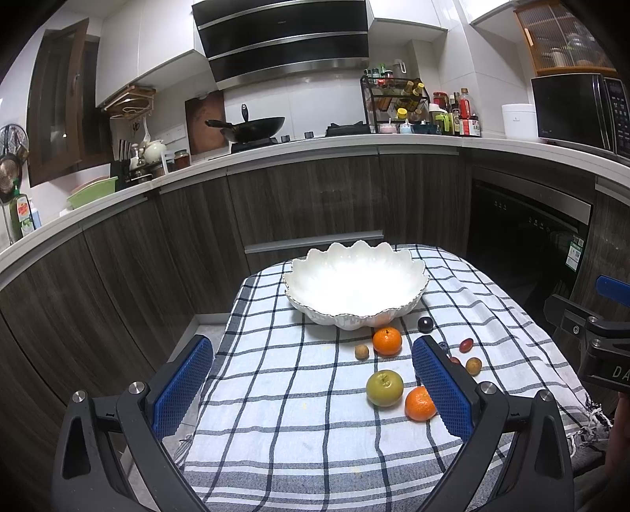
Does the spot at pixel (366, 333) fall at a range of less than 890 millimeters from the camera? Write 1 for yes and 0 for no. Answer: 1
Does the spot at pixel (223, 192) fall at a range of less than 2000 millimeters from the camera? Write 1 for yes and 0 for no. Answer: 1
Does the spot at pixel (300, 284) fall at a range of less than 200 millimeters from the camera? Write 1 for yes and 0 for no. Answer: 0
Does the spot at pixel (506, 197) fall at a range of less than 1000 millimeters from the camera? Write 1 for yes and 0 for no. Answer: 1
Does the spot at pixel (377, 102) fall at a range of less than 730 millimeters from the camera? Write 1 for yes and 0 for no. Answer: 0
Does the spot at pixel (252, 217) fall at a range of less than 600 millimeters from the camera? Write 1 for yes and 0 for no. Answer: 0
